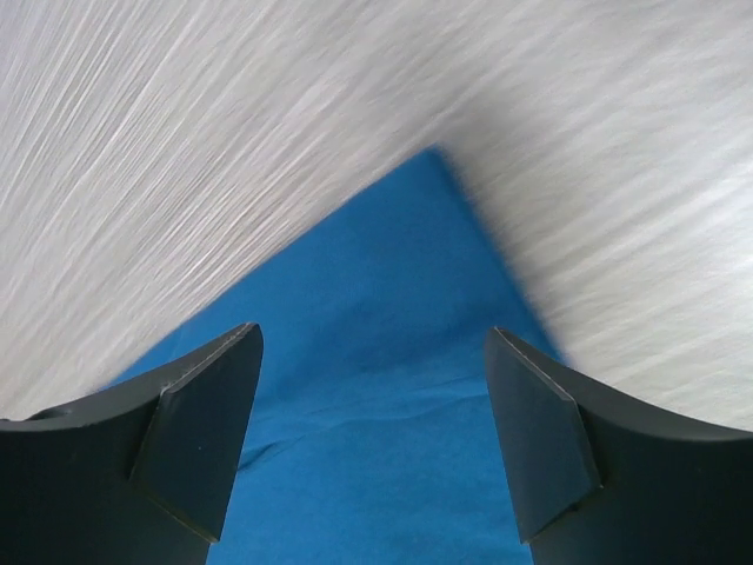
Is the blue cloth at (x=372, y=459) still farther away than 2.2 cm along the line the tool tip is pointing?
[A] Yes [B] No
B
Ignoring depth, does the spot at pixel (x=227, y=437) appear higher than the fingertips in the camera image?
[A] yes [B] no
B
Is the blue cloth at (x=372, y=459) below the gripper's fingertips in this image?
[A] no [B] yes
B
